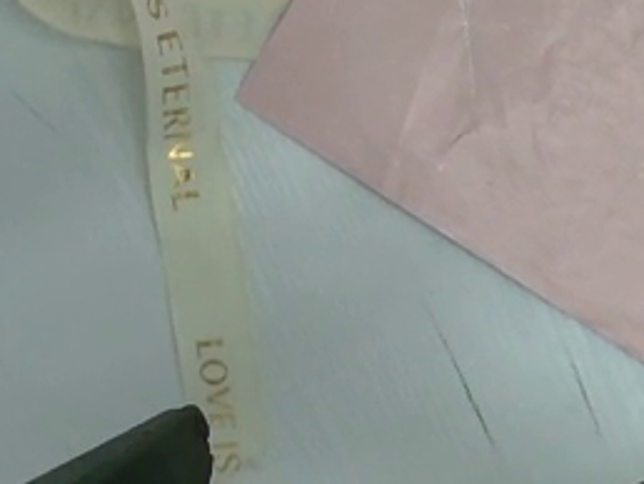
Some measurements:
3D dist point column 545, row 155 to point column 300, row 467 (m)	0.145
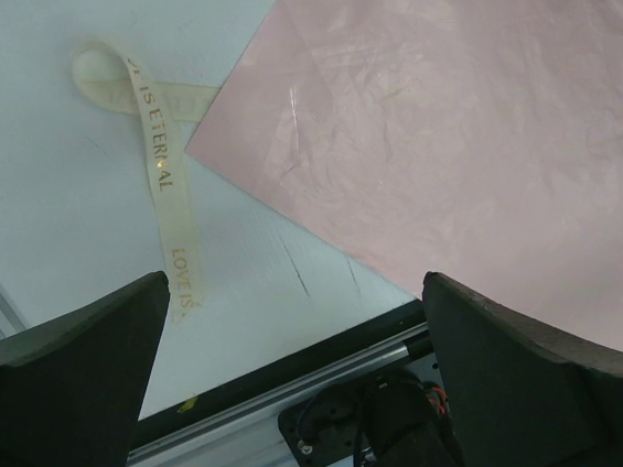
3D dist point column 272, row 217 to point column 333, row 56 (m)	0.124
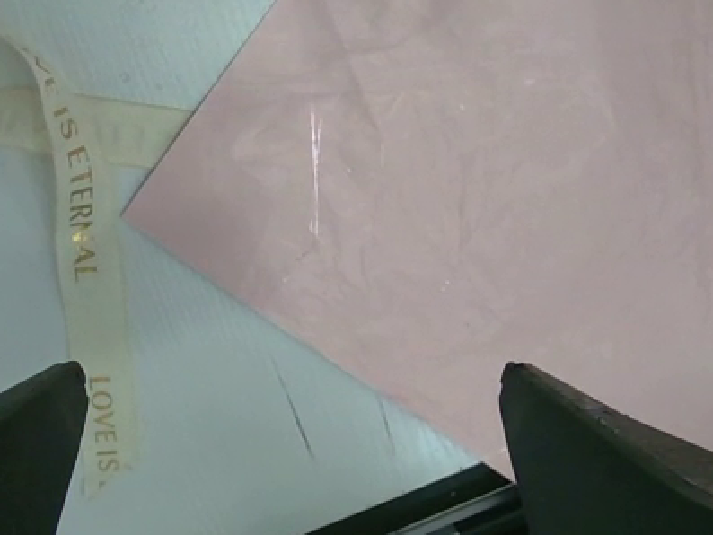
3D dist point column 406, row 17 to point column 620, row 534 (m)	0.239
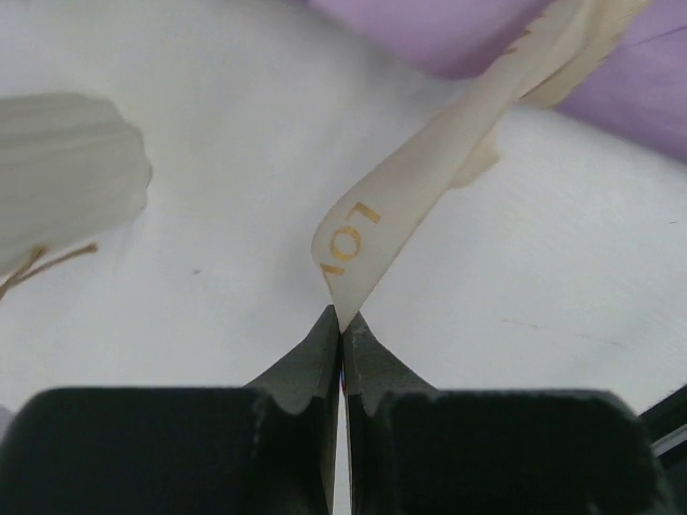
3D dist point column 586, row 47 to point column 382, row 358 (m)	0.113
